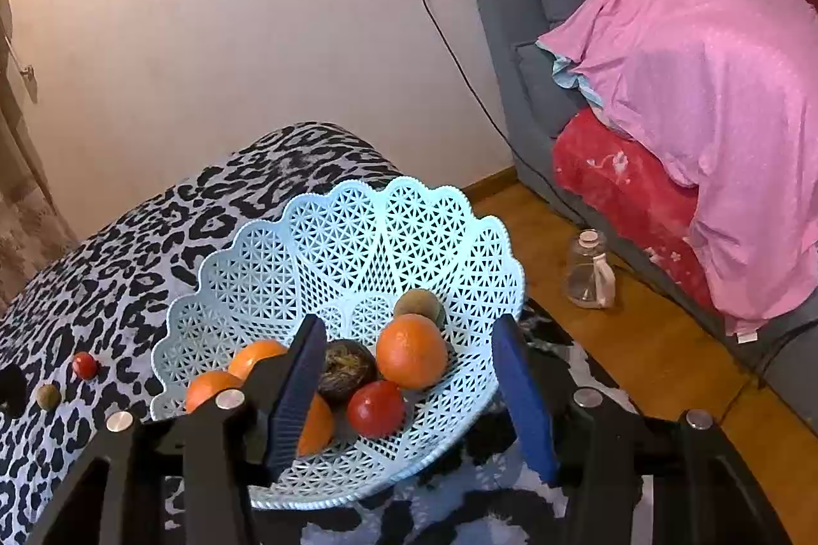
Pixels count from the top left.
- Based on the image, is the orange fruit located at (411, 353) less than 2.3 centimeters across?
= no
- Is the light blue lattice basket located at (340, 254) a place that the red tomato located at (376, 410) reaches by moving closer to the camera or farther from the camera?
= farther
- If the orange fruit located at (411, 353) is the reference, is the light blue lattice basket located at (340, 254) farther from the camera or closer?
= farther
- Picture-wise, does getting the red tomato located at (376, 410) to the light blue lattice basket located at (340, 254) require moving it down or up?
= up
